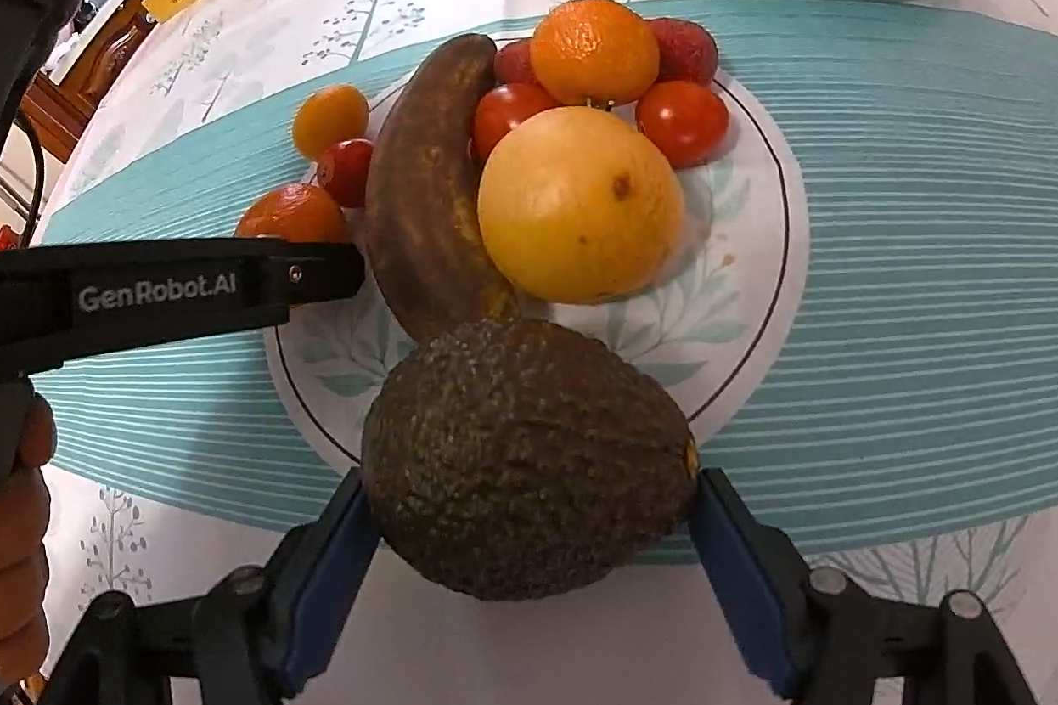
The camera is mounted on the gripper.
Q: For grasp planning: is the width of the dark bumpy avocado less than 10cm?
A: Yes
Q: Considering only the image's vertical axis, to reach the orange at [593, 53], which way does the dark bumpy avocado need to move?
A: Up
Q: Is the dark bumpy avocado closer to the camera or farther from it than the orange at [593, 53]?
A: Closer
